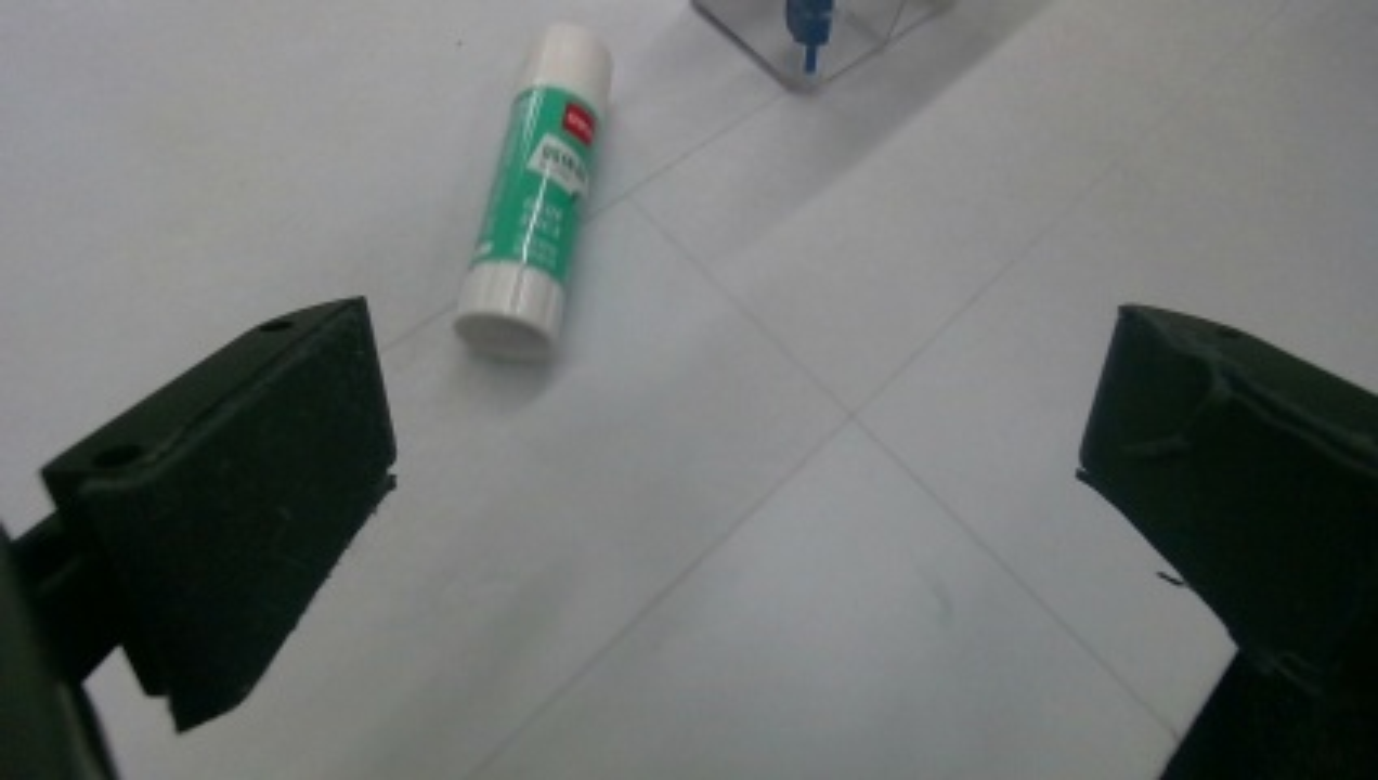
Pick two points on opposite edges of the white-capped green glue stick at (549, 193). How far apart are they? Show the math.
Actual size: about 2.2 cm
Endpoints: (496, 182), (582, 200)
Size in the image = sqrt((582 - 496)^2 + (200 - 182)^2) = 88 px
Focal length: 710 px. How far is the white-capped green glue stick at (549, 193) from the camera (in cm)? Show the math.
Distance = focal length * actual size / size in the image = 710 * 2.2 / 88 = 17.8 cm
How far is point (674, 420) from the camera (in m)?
0.182
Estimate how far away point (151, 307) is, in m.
0.177
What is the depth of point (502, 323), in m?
0.166
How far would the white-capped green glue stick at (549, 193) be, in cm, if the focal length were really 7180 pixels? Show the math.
Distance = focal length * actual size / size in the image = 7180 * 2.2 / 88 = 179.5 cm
